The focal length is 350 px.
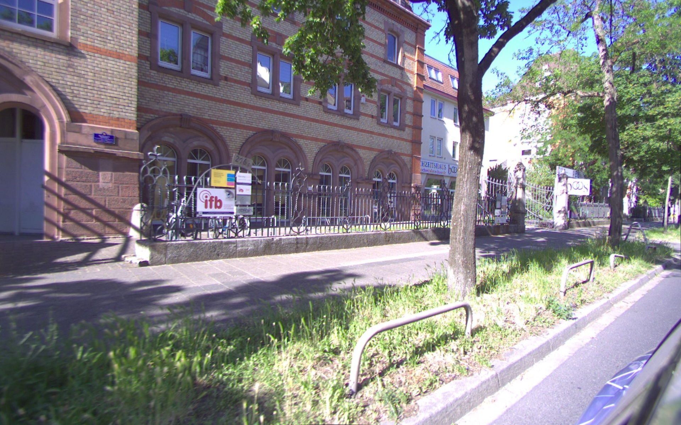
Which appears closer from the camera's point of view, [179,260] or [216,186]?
[179,260]

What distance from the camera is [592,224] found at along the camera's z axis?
71.0ft

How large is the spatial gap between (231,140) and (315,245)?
6740 millimetres

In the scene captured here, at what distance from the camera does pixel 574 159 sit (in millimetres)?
33918

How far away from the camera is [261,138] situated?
44.6 ft

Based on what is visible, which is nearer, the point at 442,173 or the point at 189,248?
the point at 189,248

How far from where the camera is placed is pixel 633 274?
712 centimetres

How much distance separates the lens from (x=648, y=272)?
24.9 ft

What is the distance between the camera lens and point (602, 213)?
23372mm

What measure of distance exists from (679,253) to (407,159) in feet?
37.4

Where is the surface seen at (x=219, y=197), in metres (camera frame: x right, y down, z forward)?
(-2.15, -0.20, 6.50)

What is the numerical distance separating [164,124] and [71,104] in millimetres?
3210

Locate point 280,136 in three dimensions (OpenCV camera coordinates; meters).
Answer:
(-2.23, -2.79, 14.13)

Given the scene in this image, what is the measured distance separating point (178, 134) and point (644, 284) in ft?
42.4

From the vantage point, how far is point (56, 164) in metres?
8.12

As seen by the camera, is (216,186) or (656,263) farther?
(656,263)

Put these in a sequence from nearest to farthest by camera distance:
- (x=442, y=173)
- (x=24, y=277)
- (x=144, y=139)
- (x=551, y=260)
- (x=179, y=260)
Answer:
1. (x=24, y=277)
2. (x=179, y=260)
3. (x=551, y=260)
4. (x=144, y=139)
5. (x=442, y=173)

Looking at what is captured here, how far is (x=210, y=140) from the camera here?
12.5 metres

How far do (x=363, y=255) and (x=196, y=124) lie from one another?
25.8 ft

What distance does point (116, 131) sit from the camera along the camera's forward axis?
8.74 metres

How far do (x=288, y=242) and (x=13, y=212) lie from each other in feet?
24.2

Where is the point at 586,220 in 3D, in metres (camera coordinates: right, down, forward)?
(14.82, 0.67, 20.82)

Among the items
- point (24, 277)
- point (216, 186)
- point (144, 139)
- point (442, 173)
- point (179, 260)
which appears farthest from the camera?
point (442, 173)
